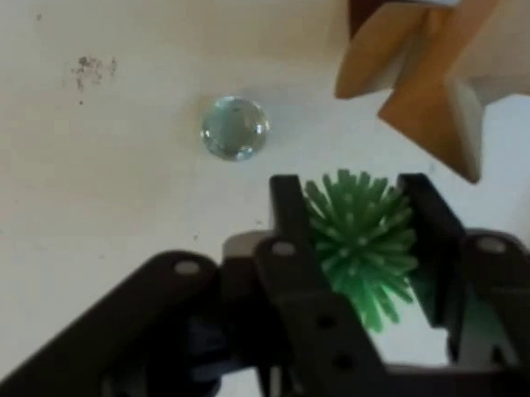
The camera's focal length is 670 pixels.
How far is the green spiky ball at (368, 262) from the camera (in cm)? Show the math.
Real size ~ 3.9 cm
Opposite edges: (351, 170), (381, 330)
Size in the image = sqrt((381 - 351)**2 + (330 - 170)**2) = 163 px
Distance = focal length * real size / size in the image = 670 * 3.9 / 163 = 16.0 cm
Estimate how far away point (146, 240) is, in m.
0.209
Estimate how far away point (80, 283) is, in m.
0.211
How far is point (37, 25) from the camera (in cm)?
18.8
